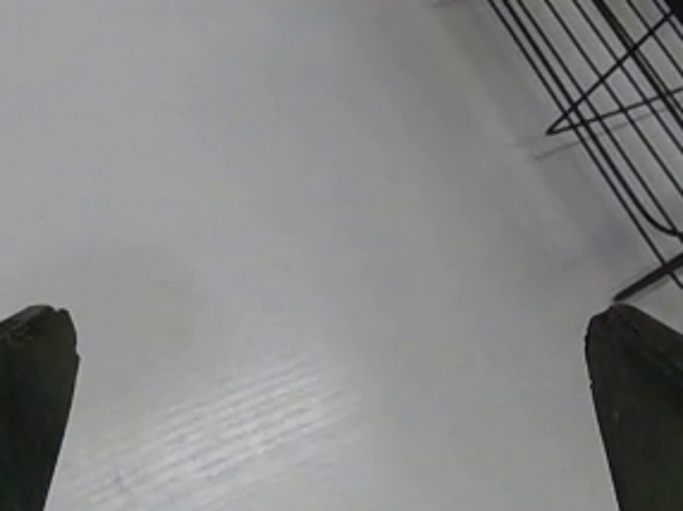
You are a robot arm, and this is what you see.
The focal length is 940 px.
> How far is the surface at (521,383) from where the picture was taken? Give it in millimetres. Roughly is fine.
The distance between the lens and the surface at (521,383) is 463 mm.
> Is there a rack in view?
yes
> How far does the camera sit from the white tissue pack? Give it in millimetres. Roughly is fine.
This photo doesn't show any white tissue pack.
